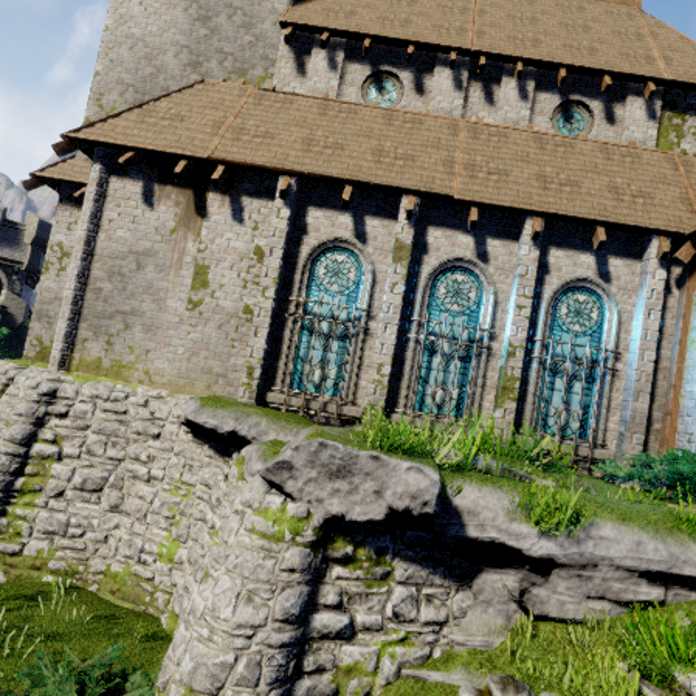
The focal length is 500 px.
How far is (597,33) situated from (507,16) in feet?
10.1

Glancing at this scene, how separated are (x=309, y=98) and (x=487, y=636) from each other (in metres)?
13.9

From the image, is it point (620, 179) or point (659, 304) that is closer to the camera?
point (659, 304)

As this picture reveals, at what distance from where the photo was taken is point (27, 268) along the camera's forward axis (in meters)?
35.7

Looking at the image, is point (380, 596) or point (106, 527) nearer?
point (380, 596)

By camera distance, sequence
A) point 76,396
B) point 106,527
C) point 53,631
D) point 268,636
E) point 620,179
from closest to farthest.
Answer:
point 268,636
point 53,631
point 106,527
point 76,396
point 620,179

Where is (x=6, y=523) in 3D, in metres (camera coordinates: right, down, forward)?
(-7.39, 3.85, 11.03)

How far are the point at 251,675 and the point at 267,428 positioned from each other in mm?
4382

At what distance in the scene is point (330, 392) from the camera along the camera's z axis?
12.1m

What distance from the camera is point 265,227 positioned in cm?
1262

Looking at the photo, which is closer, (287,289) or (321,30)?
(287,289)

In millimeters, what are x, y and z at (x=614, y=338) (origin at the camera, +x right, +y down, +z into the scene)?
(6396, -195, 11550)

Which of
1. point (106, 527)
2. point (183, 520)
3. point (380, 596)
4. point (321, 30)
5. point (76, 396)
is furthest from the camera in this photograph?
point (321, 30)

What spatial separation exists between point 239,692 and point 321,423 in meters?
6.63

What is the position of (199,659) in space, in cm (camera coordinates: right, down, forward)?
(-178, 376, 588)

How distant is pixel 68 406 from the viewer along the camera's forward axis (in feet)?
38.6

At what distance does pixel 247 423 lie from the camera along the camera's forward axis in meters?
9.57

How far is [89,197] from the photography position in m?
12.8

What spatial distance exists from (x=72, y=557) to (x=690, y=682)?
446 inches

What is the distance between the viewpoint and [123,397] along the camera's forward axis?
11910 millimetres

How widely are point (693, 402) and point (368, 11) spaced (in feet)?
50.5

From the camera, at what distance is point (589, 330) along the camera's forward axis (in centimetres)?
1181

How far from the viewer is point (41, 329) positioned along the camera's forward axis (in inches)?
626
